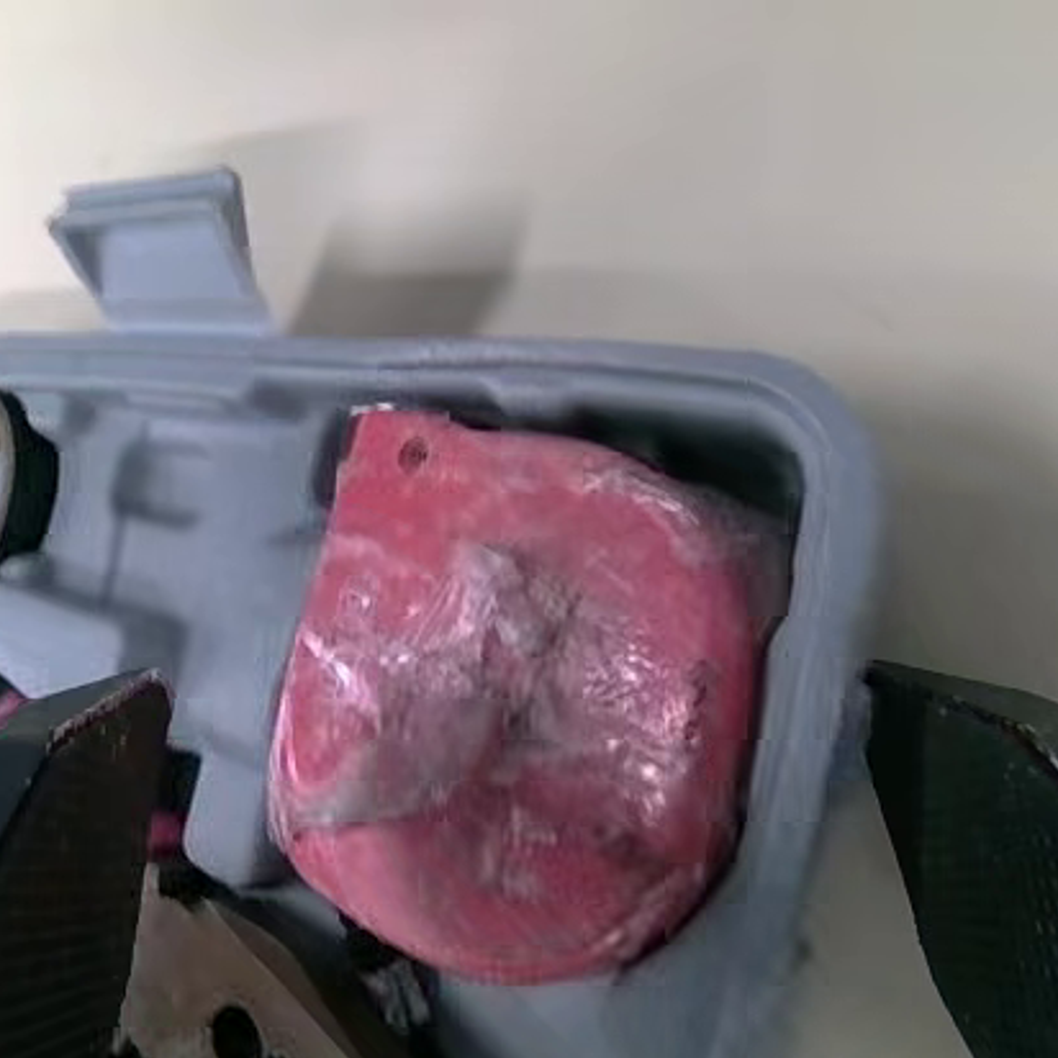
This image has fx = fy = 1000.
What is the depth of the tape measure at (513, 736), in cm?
10.0
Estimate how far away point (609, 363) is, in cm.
10.0
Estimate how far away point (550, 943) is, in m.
0.09
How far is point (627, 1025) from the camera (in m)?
0.10
